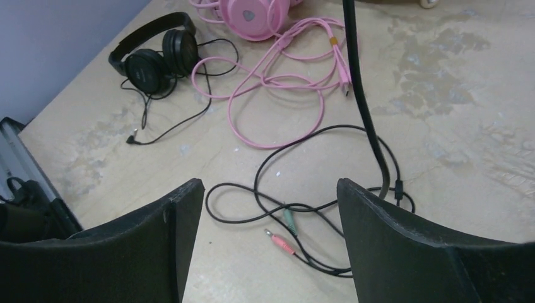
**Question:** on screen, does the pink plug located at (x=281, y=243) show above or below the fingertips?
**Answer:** Below.

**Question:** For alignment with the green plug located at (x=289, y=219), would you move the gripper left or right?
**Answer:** Right.

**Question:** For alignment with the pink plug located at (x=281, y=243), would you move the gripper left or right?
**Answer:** Right.

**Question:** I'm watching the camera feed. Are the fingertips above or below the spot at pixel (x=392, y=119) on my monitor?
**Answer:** Below.

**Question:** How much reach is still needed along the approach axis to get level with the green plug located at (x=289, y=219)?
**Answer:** 0.060 m.

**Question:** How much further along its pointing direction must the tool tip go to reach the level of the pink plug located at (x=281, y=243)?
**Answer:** 0.035 m.

